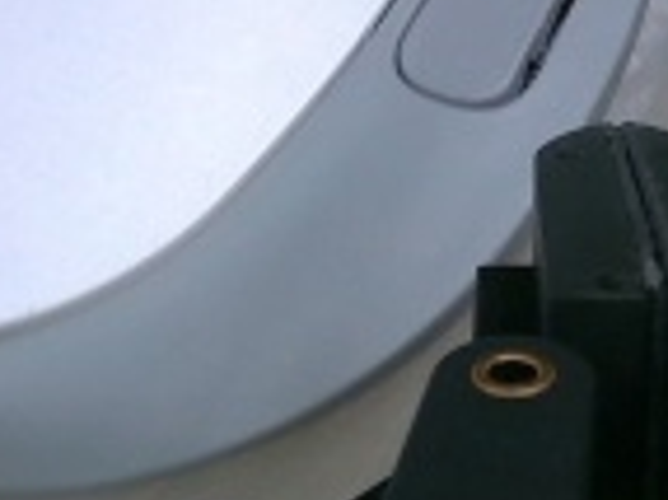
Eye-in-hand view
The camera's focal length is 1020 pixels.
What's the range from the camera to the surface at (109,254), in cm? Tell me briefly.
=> From the viewpoint of this photo, the surface at (109,254) is 14.7 centimetres away.
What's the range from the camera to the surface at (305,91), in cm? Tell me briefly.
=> From the viewpoint of this photo, the surface at (305,91) is 15.6 centimetres away.
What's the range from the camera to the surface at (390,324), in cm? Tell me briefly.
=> From the viewpoint of this photo, the surface at (390,324) is 13.8 centimetres away.
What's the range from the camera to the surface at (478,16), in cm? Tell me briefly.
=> From the viewpoint of this photo, the surface at (478,16) is 15.9 centimetres away.
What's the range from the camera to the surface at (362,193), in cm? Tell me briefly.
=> From the viewpoint of this photo, the surface at (362,193) is 14.5 centimetres away.
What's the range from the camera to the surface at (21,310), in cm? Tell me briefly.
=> From the viewpoint of this photo, the surface at (21,310) is 14.6 centimetres away.
